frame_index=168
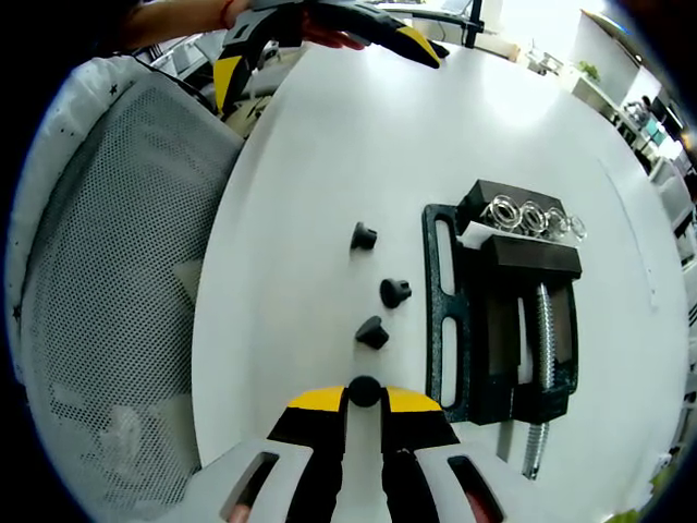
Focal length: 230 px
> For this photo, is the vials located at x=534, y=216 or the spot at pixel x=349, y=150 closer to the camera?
The vials located at x=534, y=216
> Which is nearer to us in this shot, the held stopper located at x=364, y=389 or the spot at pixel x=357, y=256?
The held stopper located at x=364, y=389
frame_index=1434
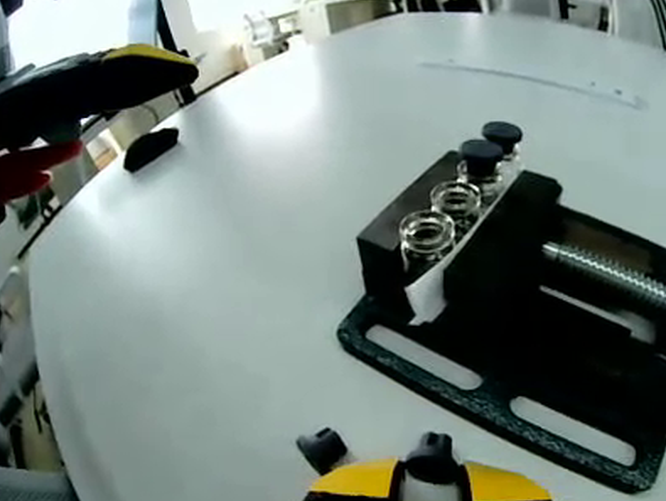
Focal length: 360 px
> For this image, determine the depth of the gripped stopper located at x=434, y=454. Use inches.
4.0 in
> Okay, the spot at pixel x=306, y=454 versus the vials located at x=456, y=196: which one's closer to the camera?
The spot at pixel x=306, y=454
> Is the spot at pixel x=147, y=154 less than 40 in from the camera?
Yes
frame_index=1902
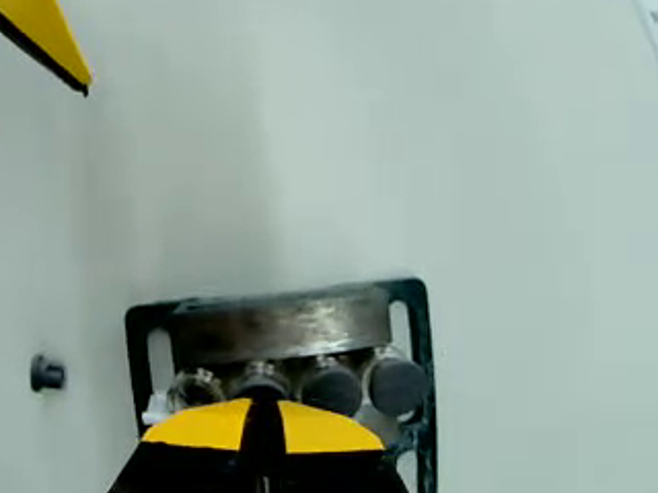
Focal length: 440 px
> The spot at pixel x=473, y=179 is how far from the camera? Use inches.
8.5 in
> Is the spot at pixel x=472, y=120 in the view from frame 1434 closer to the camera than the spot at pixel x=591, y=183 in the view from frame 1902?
No
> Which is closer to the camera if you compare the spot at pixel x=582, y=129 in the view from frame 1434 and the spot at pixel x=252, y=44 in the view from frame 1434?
The spot at pixel x=582, y=129 in the view from frame 1434
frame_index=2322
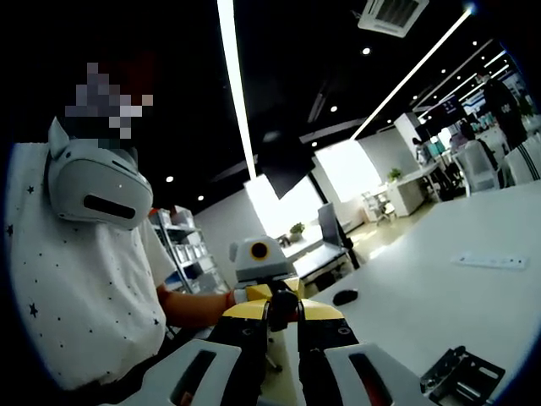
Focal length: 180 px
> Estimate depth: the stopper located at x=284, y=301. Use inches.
4.5 in
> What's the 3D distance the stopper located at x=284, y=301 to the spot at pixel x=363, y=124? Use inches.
208.1 in
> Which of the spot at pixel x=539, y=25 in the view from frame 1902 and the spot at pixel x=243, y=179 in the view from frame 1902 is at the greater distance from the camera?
The spot at pixel x=539, y=25 in the view from frame 1902
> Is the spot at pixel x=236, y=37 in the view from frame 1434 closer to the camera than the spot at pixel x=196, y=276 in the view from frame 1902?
No
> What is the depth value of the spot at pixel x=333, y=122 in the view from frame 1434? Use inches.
13.9 in
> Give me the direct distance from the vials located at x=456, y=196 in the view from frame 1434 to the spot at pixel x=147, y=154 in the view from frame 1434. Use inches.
18.6 in
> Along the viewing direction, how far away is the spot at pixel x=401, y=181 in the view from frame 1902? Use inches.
8.2 in
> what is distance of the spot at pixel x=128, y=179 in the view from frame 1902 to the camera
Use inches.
7.4 in
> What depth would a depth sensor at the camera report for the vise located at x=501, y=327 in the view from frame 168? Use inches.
4.6 in
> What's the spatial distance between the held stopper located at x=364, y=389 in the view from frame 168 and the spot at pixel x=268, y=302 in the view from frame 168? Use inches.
3.3 in
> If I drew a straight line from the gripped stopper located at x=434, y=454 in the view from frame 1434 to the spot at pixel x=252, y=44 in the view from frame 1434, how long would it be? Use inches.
188.3 in
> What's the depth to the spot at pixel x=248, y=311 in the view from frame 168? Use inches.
5.8 in
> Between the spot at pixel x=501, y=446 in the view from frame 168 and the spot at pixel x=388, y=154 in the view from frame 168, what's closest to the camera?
The spot at pixel x=501, y=446 in the view from frame 168
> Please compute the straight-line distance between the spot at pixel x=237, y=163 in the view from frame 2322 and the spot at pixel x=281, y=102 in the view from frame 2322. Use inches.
58.6 in
